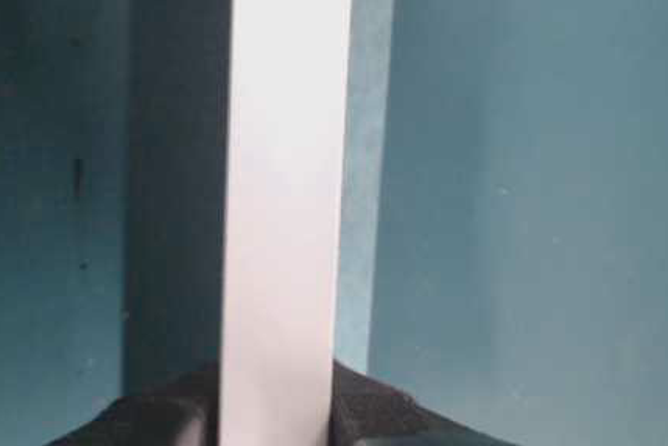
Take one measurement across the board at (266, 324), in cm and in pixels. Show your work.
Real size ≈ 1.4 cm
Edges: (222, 322), (331, 327)
Size in the image = √((331 - 222)² + (327 - 322)²) = 109 px
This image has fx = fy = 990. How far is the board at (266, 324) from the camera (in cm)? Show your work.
Distance = focal length · real size / size in the image = 990 · 1.4 / 109 = 12.7 cm
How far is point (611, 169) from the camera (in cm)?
18.3
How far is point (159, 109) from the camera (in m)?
0.167
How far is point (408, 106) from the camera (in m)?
0.179
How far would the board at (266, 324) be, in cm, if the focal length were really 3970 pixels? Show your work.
Distance = focal length · real size / size in the image = 3970 · 1.4 / 109 = 51.0 cm
